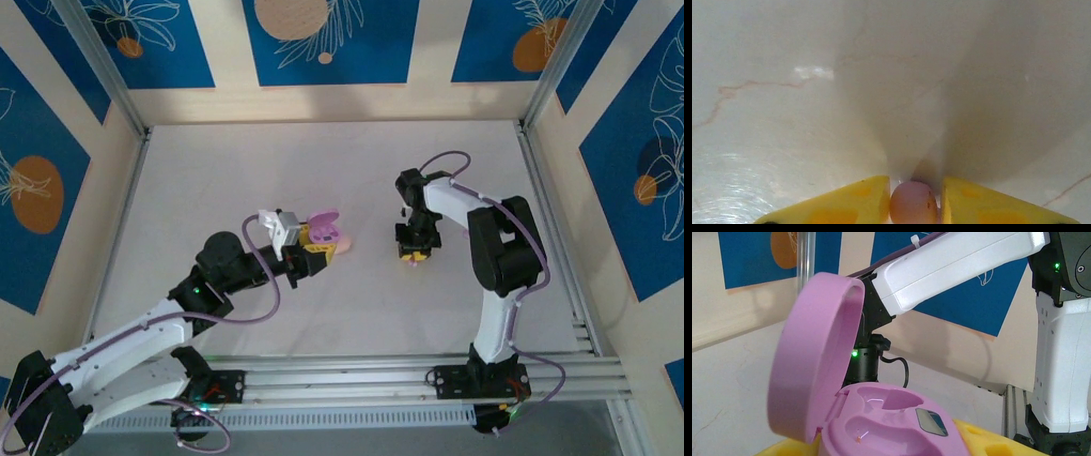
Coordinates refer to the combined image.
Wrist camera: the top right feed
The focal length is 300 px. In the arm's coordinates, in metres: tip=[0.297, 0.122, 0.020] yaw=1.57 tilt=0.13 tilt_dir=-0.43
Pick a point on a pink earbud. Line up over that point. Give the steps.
Pink earbud: at (913, 212)
Going straight down, the gripper lands at: (915, 190)
Offset right in the picture ≈ -0.001 m
Offset up in the picture ≈ -0.001 m
Picture right, in the arm's axes = (cos(yaw), sin(yaw)) = (cos(1.57), sin(1.57)) = (0.001, 1.000)
Picture up, in the arm's axes = (-sin(yaw), cos(yaw)) = (-1.000, 0.001)
Move = offset right × picture right + offset up × picture up = -0.001 × (0.001, 1.000) + (-0.001) × (-1.000, 0.001) = (0.001, -0.001) m
Goal = tip + move = (0.297, 0.122) + (0.001, -0.001) = (0.298, 0.121) m
Distance to move = √(0.001² + (-0.001)²) = 0.001 m
Lined up before the move (within 0.02 m)? 0.001 < 0.02, so yes
